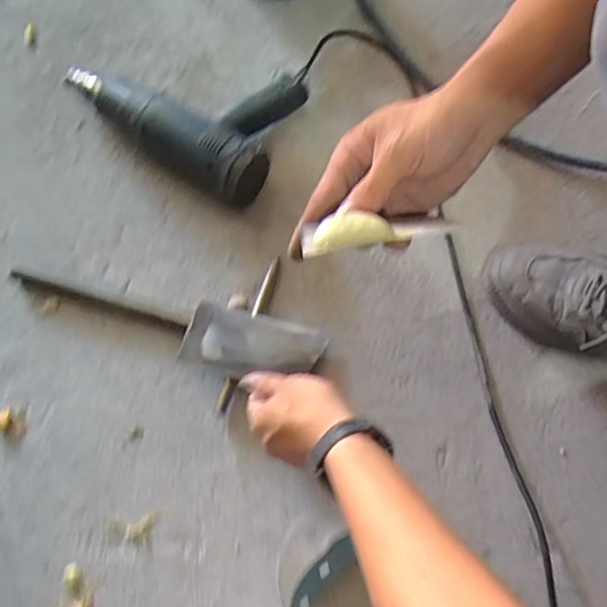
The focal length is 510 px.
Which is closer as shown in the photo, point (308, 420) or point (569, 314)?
point (308, 420)

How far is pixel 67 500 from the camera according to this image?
507 mm

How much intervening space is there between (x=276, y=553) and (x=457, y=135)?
1.307 feet

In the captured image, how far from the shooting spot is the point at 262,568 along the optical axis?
48.3cm

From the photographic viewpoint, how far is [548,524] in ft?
1.62

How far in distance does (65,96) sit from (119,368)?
340mm

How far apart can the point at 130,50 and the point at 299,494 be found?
2.010ft

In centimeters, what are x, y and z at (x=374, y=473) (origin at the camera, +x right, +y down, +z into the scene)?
(4.7, 11.1, 33.7)

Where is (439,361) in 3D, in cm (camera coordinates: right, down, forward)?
(14.6, 6.3, 55.2)

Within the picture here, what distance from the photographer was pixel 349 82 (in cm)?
67.5

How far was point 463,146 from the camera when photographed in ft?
1.11

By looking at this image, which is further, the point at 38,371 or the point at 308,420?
the point at 38,371

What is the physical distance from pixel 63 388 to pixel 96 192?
0.757 ft

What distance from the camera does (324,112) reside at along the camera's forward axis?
0.66 m

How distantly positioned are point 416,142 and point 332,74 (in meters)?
0.41

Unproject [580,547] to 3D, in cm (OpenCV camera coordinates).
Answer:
(26.3, 23.2, 48.8)

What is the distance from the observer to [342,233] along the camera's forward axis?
292 mm

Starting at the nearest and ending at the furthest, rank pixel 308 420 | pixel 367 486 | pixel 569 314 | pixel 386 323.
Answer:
1. pixel 367 486
2. pixel 308 420
3. pixel 569 314
4. pixel 386 323

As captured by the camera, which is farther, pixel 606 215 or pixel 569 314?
pixel 606 215

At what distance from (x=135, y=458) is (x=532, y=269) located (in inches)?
17.74

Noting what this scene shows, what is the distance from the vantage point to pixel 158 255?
592 mm

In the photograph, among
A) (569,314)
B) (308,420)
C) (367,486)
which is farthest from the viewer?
(569,314)

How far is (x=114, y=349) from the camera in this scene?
55.0 cm
